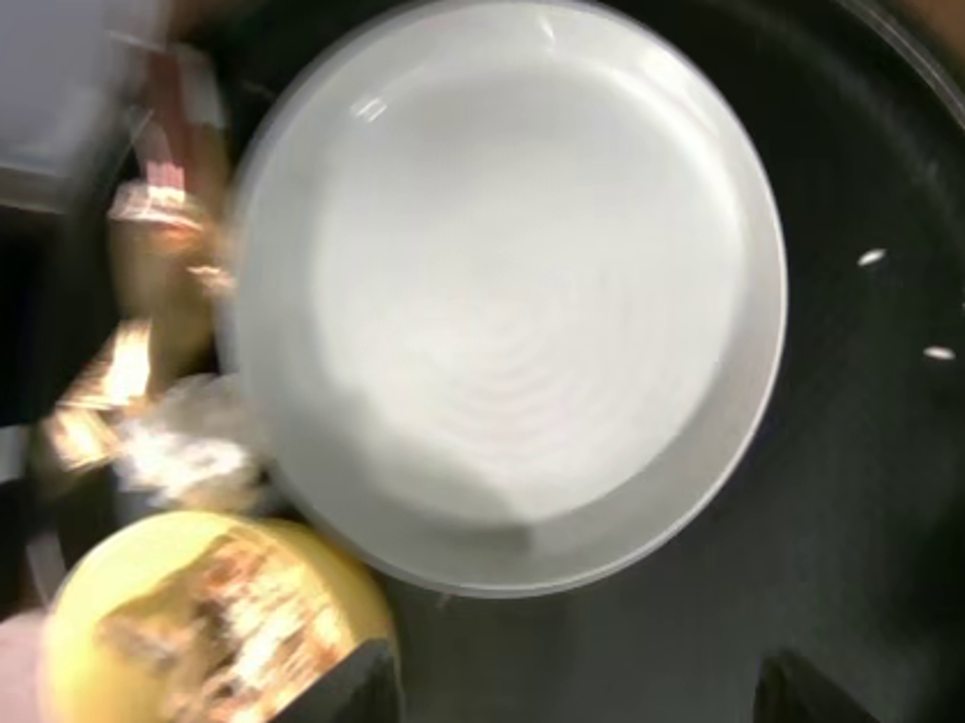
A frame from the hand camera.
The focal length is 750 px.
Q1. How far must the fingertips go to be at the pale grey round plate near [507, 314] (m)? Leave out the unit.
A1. 0.177

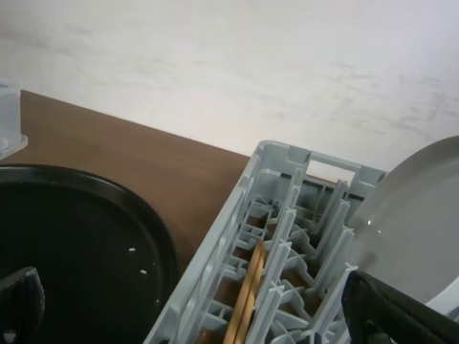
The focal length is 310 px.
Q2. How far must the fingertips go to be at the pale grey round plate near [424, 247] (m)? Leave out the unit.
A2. 0.255

